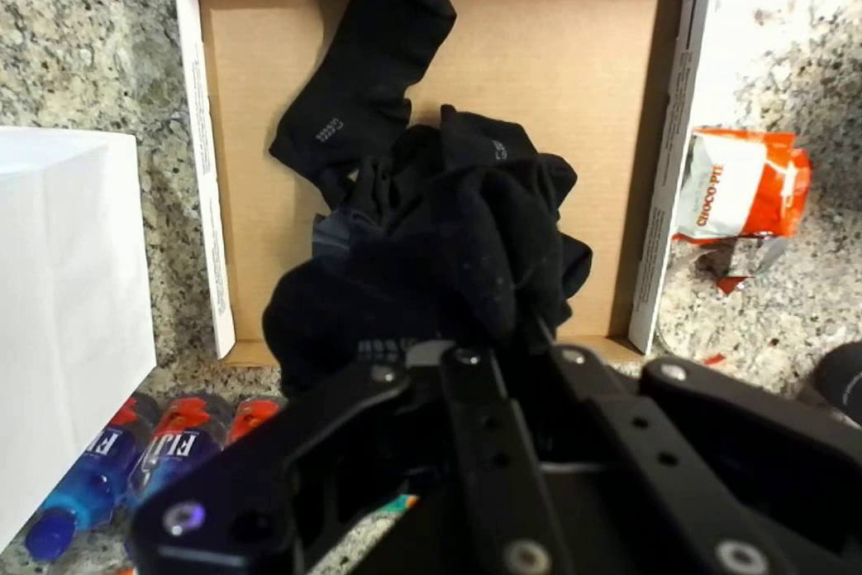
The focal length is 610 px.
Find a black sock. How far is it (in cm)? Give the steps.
Location: (345, 118)
Endpoints: (323, 59), (410, 110)
Apparent size = sqrt((410 - 323)^2 + (110 - 59)^2) = 101 px
True size: about 8.2 cm
Distance from the camera = focal length * true size / apparent size = 610 * 8.2 / 101 = 49.5 cm
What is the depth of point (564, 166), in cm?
52.0
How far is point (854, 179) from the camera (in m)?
0.542
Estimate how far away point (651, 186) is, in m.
0.535
